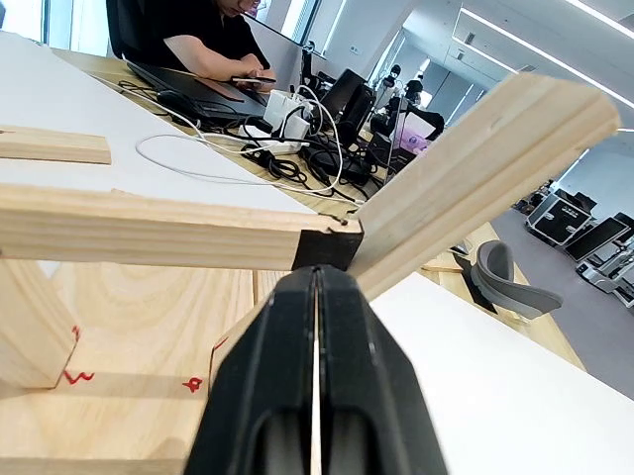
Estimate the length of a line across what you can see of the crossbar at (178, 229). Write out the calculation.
True size ≈ 2.4 cm
Endpoints: (176, 266), (180, 202)
Apparent size = √((180 − 176)² + (266 − 202)²) = 64 px
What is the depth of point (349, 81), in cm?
107.2
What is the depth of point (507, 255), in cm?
63.1
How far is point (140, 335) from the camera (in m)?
0.201
